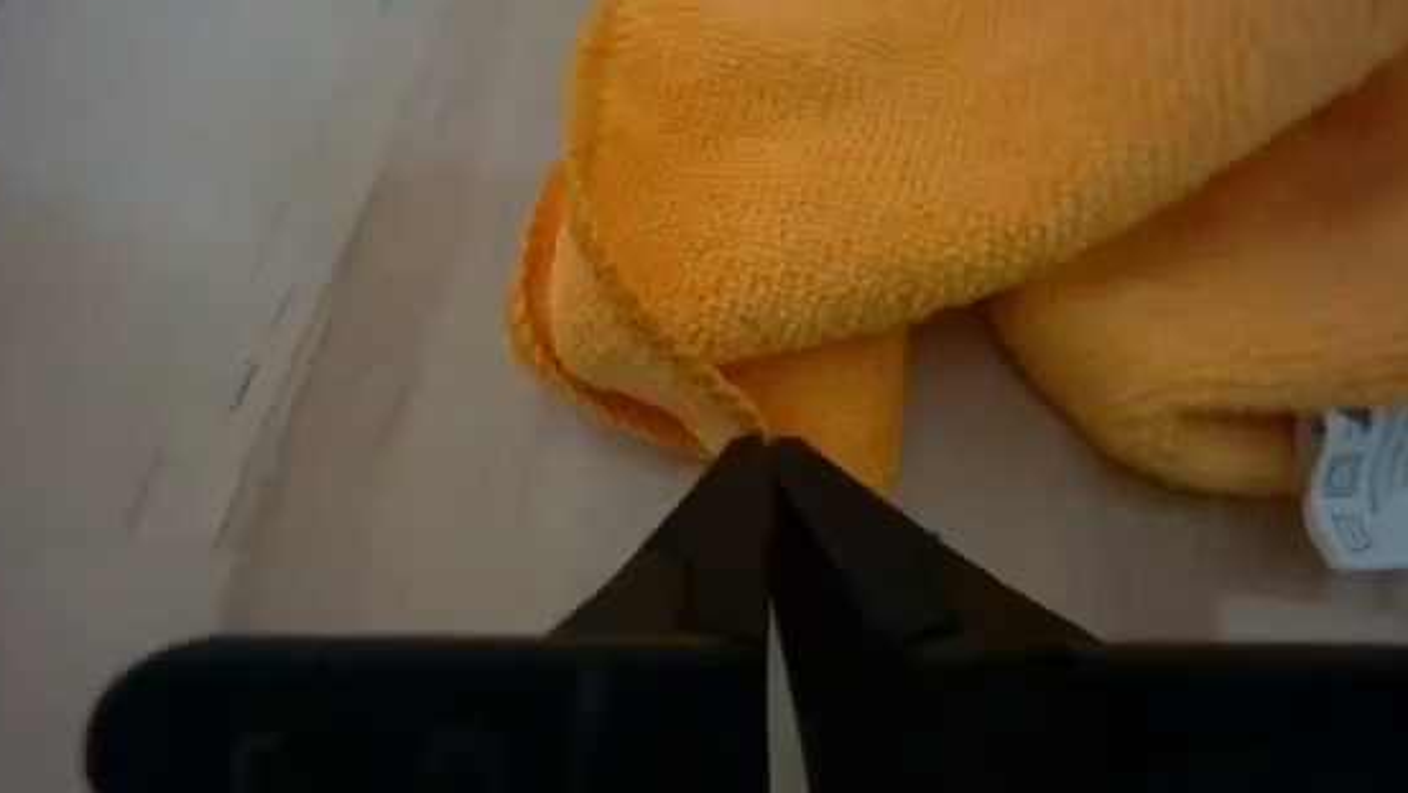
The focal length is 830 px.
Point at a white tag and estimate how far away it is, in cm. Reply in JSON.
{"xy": [1376, 511], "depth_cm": 9.9}
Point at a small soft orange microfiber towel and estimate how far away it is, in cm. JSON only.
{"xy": [922, 70], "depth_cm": 11.4}
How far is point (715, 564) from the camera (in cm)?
7.0
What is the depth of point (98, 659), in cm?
11.5
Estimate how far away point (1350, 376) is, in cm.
9.5
